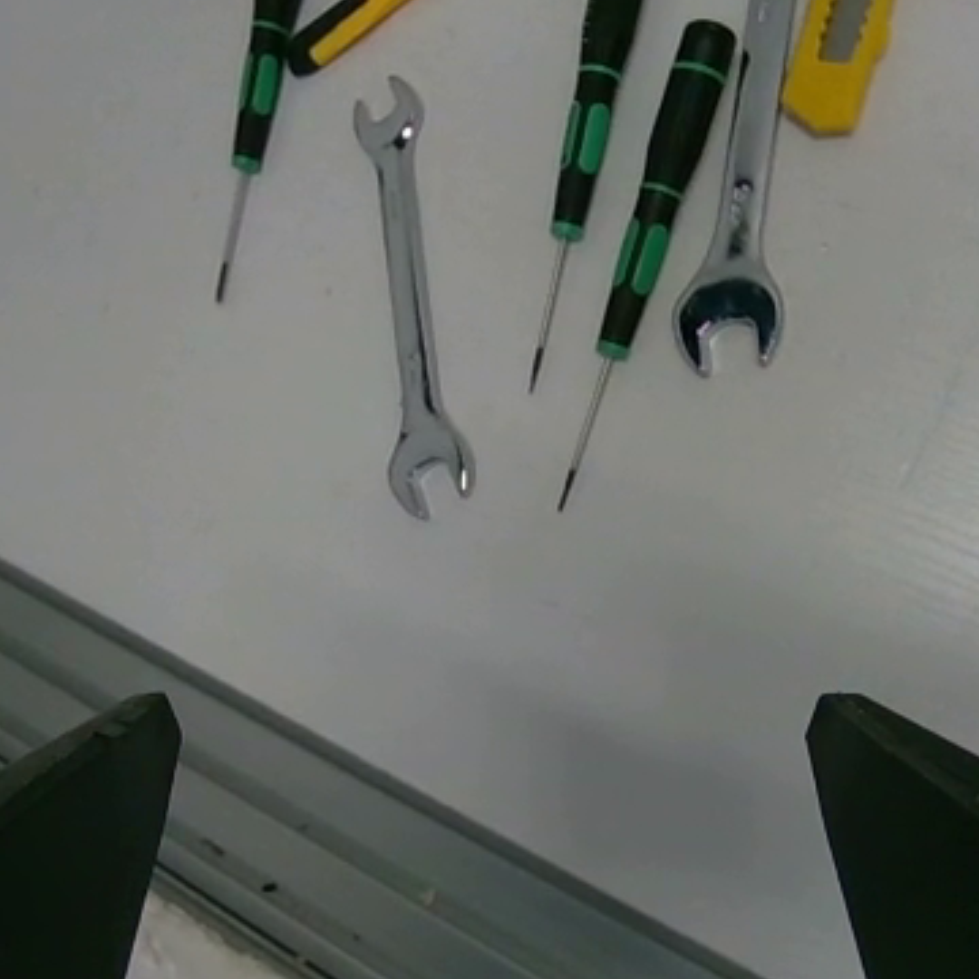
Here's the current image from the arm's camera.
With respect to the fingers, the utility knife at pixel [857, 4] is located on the right.
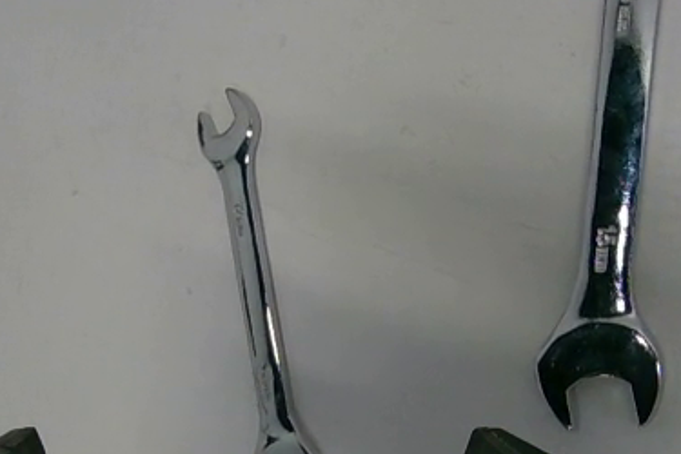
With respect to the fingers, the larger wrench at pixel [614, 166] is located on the right.
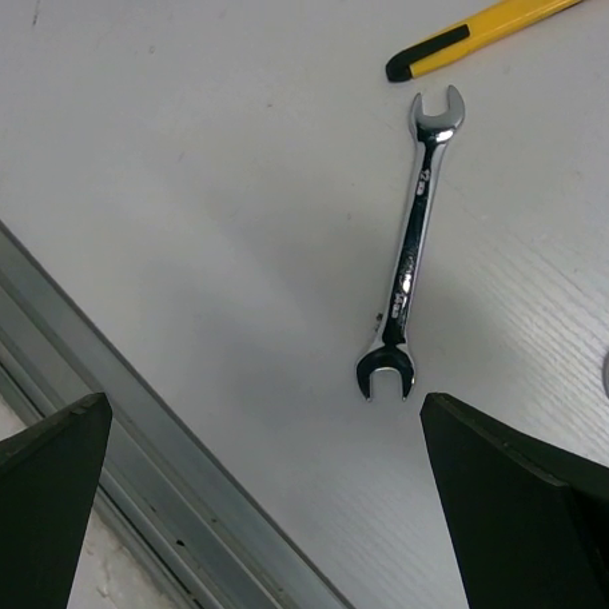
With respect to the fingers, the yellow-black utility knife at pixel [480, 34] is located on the right.
